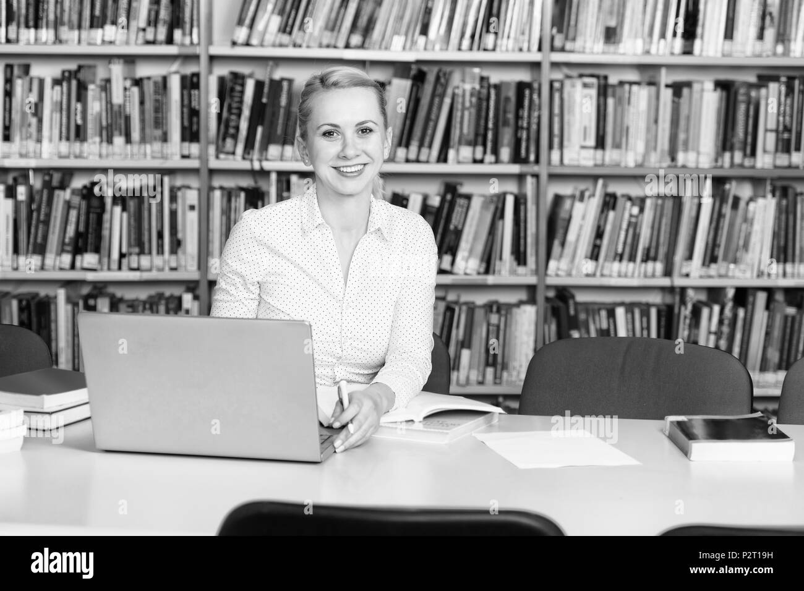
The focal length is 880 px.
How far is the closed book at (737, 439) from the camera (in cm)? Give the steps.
Endpoints: (666, 436), (790, 437)
Real span ≈ 18.4 cm
Apparent span = √((790 - 666)² + (437 - 436)²) = 124 px
Distance = focal length × real span / apparent span = 880 × 18.4 / 124 = 130.6 cm
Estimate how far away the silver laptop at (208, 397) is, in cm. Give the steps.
Endpoints: (90, 418), (339, 430)
Real span ≈ 34.0 cm
Apparent span = √((339 - 90)² + (430 - 418)²) = 249 px
Distance = focal length × real span / apparent span = 880 × 34.0 / 249 = 120.2 cm
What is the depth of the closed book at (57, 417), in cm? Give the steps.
Endpoints: (25, 423), (90, 413)
Real span ≈ 10.8 cm
Apparent span = √((90 - 25)² + (423 - 413)²) = 66 px
Distance = focal length × real span / apparent span = 880 × 10.8 / 66 = 144.0 cm
